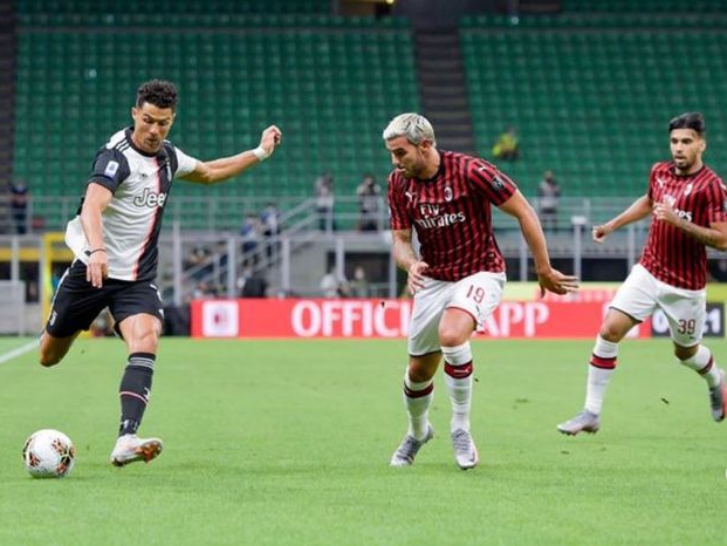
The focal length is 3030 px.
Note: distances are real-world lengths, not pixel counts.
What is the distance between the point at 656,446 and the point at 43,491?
6.46 meters

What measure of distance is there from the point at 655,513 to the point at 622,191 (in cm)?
6448

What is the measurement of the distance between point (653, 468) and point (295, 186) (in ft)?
195

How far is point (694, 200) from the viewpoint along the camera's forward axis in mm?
22482

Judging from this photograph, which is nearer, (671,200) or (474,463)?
(474,463)

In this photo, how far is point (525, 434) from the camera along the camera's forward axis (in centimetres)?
2319

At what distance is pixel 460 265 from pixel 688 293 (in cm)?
465

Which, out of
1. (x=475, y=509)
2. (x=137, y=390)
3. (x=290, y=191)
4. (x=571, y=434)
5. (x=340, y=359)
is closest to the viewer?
(x=475, y=509)

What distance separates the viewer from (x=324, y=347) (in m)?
53.5

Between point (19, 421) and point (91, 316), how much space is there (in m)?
6.31

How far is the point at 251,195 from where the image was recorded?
77065 millimetres

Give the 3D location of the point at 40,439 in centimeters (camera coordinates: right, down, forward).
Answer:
(-182, 94, 1708)

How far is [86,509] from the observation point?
568 inches

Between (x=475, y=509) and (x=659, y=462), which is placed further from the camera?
(x=659, y=462)

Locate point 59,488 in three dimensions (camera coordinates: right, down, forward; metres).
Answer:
(-1.62, 1.14, 16.13)

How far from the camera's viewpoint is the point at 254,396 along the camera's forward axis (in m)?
31.2

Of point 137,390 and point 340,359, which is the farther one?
point 340,359

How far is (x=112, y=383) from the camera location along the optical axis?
35.0 m

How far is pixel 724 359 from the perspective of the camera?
1800 inches

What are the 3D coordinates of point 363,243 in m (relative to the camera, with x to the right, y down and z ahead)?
(0.00, -0.67, 68.13)

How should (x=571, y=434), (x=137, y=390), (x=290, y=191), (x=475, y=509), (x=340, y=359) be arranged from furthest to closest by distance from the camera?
(x=290, y=191)
(x=340, y=359)
(x=571, y=434)
(x=137, y=390)
(x=475, y=509)

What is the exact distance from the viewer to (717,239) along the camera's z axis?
21.8m

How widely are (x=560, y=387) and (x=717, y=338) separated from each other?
27.8 meters
